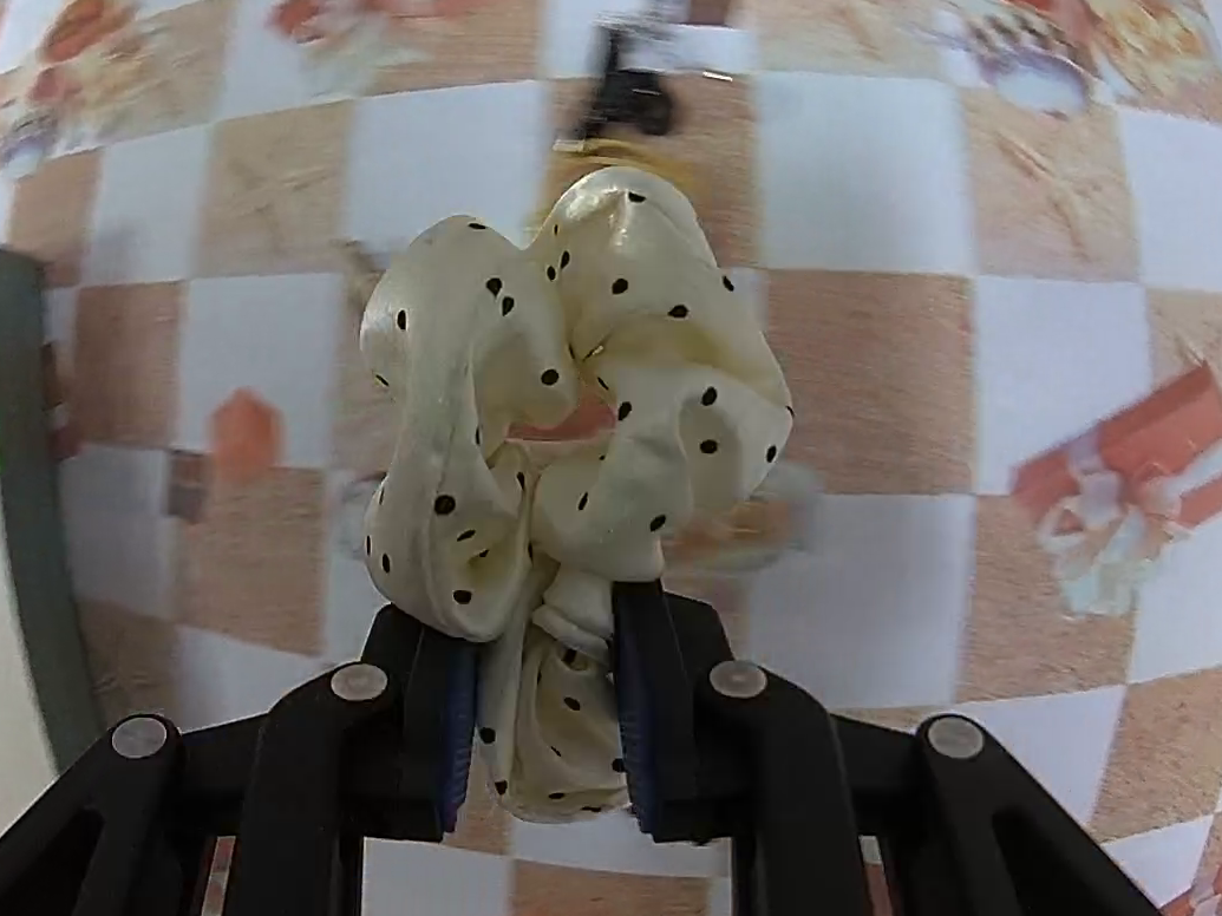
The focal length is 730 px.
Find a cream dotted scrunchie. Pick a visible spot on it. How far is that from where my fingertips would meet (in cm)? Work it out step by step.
Where the fingertips would meet: pixel (548, 563), depth ≈ 12.9 cm
Cream dotted scrunchie: pixel (504, 544), depth ≈ 9.3 cm
Ahead = object depth − fingertip depth = 9.3 − 12.9 = -3.6 cm
Right of the fingertips ≈ -0.6 cm
Down from the fingertips ≈ -1.3 cm
Total distance = √(ahead² + right² + down²) = √((-3.6)² + (-0.6)² + (-1.3)²) = 3.9 cm
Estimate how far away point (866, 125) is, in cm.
20.0
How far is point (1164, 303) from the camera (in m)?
0.171
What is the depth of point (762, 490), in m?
0.197
